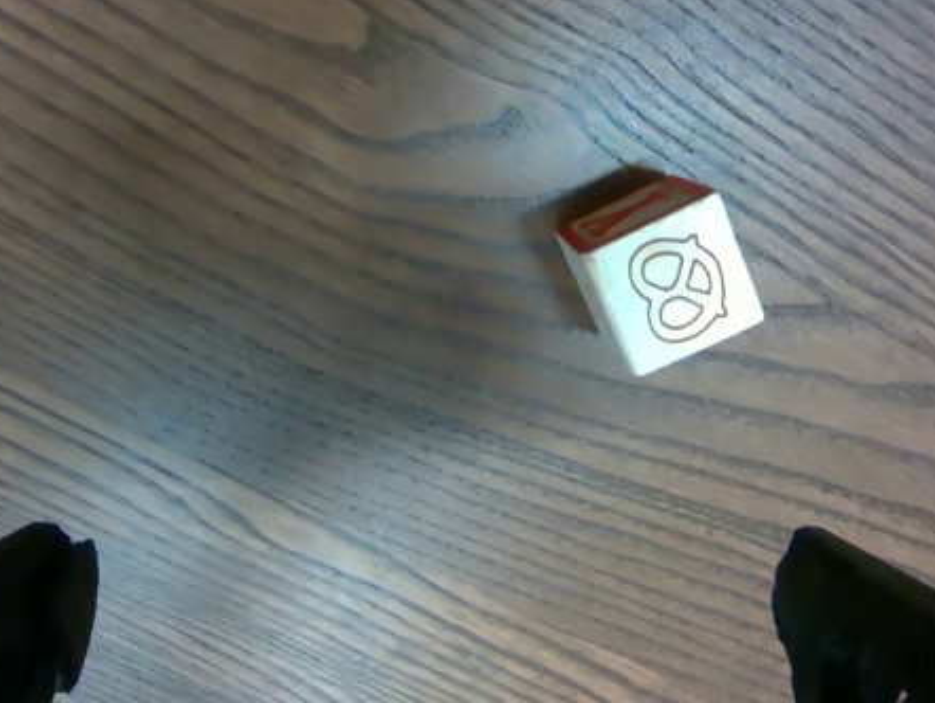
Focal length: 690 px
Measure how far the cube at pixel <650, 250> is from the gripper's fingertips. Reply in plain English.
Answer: From the end effector fingertips to the cube at pixel <650, 250> it is 81 mm.
